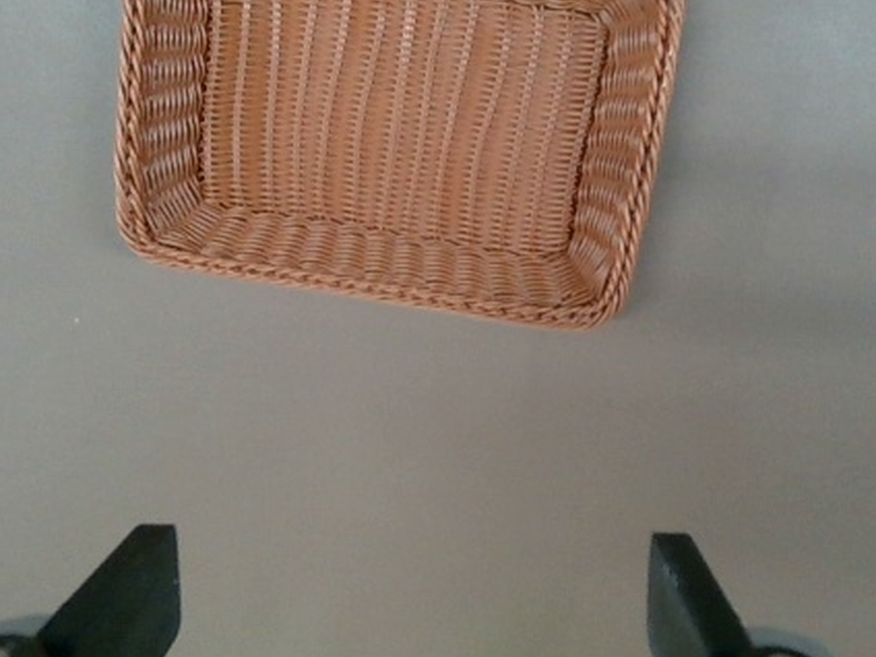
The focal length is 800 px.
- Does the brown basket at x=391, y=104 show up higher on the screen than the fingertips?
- Yes.
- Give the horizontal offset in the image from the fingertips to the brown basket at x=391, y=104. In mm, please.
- 42 millimeters left or so.
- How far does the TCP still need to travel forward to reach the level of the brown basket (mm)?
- It's 414 millimeters.
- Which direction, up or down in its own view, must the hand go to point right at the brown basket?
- I'd say up.
